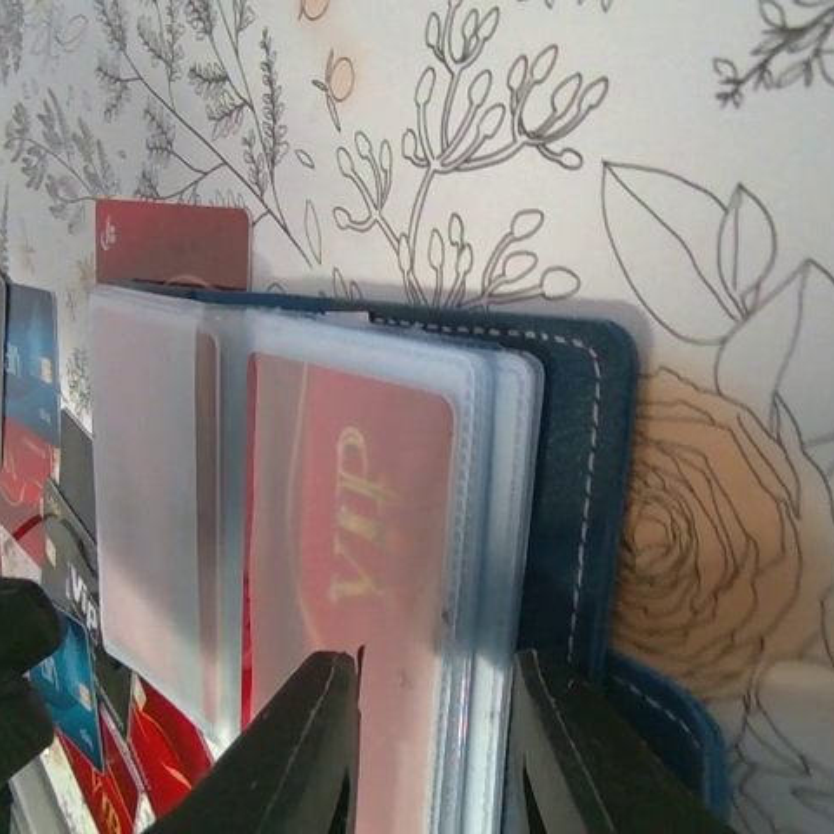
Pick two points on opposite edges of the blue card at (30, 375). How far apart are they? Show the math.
Physical span ≈ 5.3 cm
Edges: (28, 287), (32, 429)
Span in the image = √((32 − 28)² + (429 − 287)²) = 142 px
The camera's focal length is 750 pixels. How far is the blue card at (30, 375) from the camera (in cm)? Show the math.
Distance from the camera = focal length × physical span / span in the image = 750 × 5.3 / 142 = 28.0 cm
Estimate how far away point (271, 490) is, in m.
0.131
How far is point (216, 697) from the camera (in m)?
0.156
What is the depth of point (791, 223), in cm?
7.4
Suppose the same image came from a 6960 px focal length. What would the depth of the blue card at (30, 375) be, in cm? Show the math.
Distance from the camera = focal length × physical span / span in the image = 6960 × 5.3 / 142 = 259.8 cm
